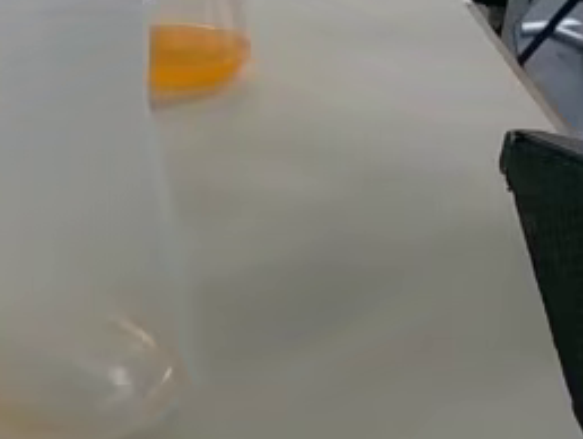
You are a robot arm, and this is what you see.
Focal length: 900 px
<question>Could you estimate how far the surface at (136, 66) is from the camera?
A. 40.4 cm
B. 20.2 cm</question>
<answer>B</answer>
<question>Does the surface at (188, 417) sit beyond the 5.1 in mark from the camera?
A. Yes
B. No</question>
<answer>A</answer>
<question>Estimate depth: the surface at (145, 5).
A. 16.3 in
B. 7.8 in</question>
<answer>B</answer>
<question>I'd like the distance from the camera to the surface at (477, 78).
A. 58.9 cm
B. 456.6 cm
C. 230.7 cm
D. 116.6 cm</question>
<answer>A</answer>
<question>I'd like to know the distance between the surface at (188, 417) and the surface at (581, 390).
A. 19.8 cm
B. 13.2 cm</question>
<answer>A</answer>
